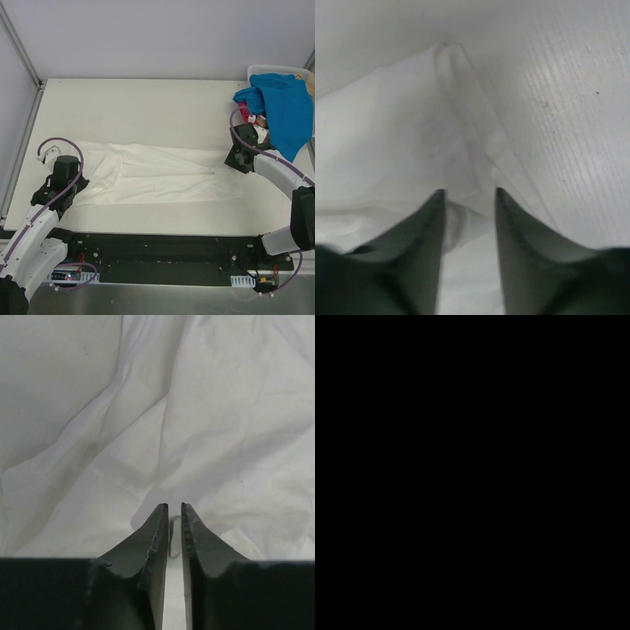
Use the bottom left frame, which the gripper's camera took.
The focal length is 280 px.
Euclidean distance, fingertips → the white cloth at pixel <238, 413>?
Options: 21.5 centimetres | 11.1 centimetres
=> 11.1 centimetres
